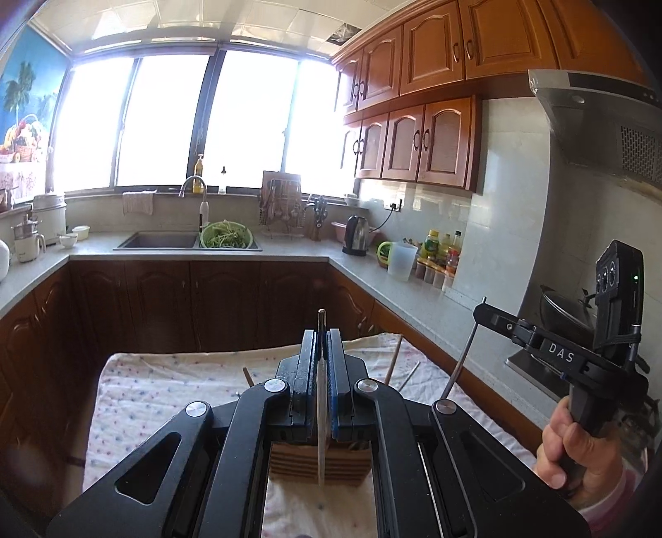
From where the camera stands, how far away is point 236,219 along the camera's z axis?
1.612 meters

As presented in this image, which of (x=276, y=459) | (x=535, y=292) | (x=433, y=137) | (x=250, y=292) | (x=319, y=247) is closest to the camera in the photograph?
(x=276, y=459)

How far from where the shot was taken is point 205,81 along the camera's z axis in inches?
53.49

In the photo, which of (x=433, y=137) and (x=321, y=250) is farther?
(x=321, y=250)

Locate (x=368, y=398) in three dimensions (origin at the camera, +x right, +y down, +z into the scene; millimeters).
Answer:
(16, 40, 72)

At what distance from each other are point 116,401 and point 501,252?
1192 mm

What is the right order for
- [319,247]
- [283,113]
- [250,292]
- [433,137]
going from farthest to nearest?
[283,113] > [319,247] > [250,292] > [433,137]

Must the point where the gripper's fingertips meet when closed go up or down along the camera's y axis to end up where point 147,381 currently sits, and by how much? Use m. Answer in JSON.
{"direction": "down", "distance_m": 0.193}

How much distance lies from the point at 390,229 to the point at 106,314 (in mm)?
1840

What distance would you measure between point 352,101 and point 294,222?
35.29 inches

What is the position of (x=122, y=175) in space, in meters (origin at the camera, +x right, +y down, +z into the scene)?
(-1.449, -0.711, 1.373)

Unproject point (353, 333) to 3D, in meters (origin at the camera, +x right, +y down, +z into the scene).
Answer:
(0.156, 0.279, 1.127)

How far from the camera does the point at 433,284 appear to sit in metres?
1.108

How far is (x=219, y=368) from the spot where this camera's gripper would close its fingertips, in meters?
0.457

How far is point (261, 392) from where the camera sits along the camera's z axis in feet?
0.239

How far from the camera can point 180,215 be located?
4.807ft

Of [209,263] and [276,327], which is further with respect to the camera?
[276,327]

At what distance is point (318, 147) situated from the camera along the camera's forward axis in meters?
1.864

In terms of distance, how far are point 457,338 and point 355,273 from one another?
571 mm

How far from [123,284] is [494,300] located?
5.338ft

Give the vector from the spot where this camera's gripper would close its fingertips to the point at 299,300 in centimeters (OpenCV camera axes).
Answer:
(-10.2, 12.3, 125.9)

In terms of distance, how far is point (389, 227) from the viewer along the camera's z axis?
5.667ft

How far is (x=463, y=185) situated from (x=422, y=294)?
480mm

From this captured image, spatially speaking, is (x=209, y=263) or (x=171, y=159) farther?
(x=171, y=159)

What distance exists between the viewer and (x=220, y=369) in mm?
494

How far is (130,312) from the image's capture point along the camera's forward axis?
103.8 centimetres

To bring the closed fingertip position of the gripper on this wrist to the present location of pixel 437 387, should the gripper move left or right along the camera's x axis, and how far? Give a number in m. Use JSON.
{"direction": "right", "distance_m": 0.286}
